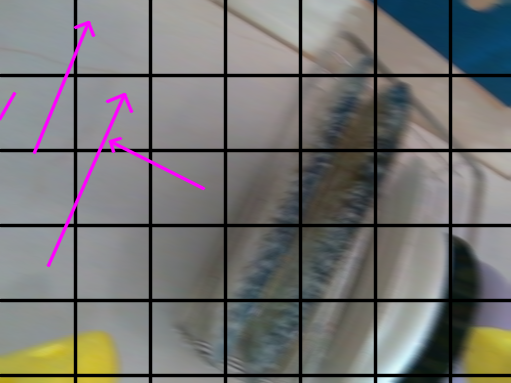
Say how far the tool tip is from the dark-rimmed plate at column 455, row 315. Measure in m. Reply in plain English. The gap from the gripper tips to the dark-rimmed plate at column 455, row 315 is around 0.292 m.
